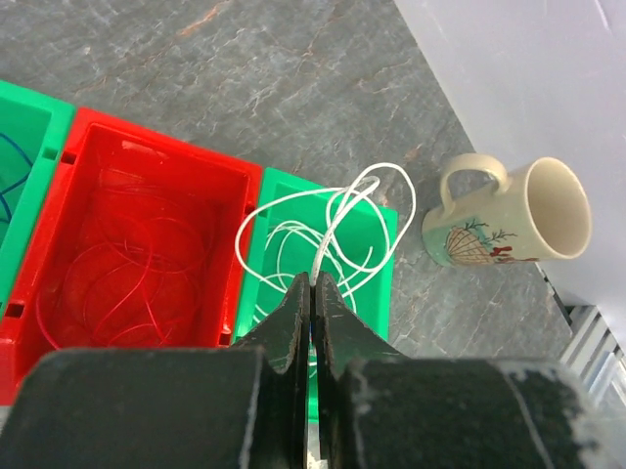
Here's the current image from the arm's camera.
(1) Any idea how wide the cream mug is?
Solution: Roughly 87 mm
